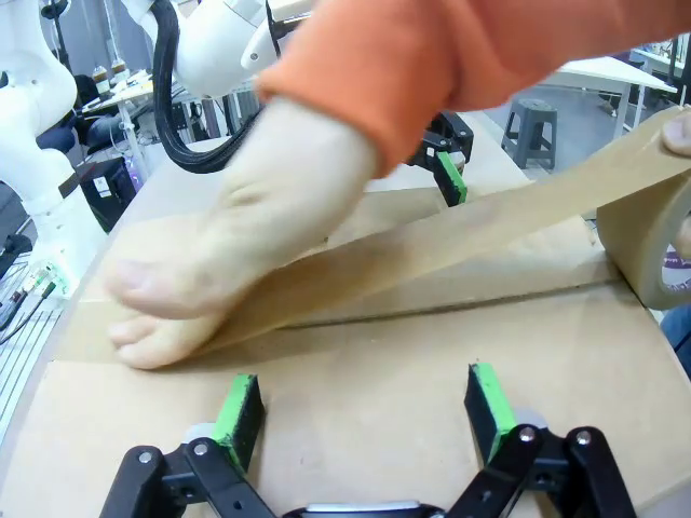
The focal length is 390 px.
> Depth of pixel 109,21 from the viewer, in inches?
That's 129.4 inches.
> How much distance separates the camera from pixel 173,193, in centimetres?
Pixel 173,193 sits about 54.8 centimetres away.
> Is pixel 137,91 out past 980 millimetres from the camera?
yes
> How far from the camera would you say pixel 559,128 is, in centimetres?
273.8 centimetres, roughly.
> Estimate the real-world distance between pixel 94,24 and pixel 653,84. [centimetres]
Around 501.2 centimetres.
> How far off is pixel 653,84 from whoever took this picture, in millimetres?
I'd estimate 1151 millimetres.
